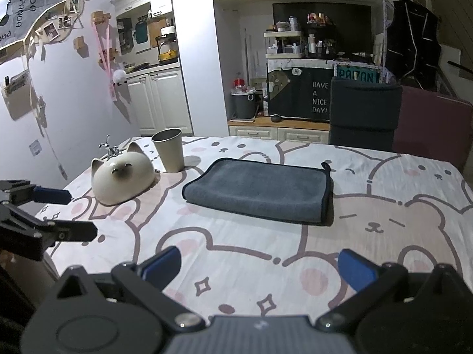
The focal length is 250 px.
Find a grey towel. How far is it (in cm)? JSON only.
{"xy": [241, 186], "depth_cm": 54.0}
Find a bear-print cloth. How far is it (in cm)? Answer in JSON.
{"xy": [408, 210], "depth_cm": 44.7}
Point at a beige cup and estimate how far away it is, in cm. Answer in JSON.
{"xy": [168, 140], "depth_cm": 56.9}
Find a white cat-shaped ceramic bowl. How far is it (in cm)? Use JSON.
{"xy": [121, 177], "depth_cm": 51.8}
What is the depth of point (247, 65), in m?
2.38
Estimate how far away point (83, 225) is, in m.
0.18
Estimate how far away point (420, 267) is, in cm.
33.4
